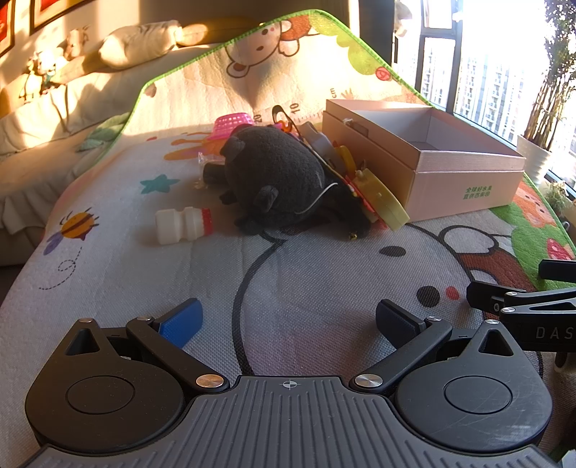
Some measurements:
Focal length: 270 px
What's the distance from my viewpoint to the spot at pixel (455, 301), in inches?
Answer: 6.1
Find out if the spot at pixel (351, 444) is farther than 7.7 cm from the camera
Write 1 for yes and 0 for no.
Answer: 0
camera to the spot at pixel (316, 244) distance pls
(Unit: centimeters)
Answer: 20.2
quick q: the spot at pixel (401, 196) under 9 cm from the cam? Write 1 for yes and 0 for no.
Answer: 0
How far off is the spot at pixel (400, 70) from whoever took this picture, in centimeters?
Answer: 299.4
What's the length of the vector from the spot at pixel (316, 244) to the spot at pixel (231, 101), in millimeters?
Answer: 602
